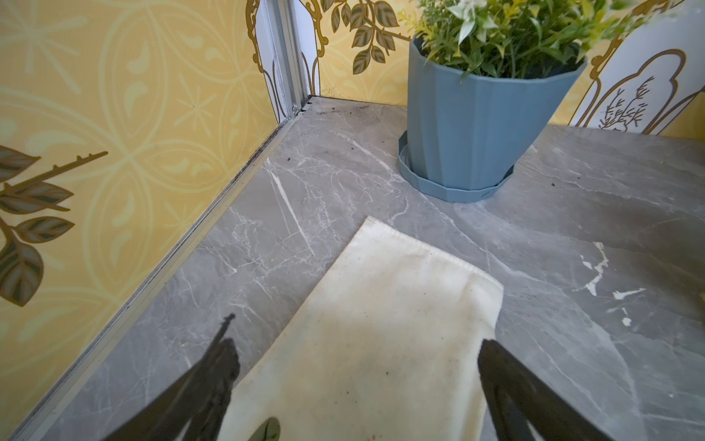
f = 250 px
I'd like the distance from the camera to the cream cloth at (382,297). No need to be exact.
~8 inches
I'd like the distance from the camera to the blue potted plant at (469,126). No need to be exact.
~8 inches
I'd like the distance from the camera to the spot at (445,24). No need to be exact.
~7 inches
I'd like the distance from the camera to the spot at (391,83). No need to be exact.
~17 inches
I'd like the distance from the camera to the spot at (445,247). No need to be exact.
~9 inches
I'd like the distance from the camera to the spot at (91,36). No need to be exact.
~8 inches
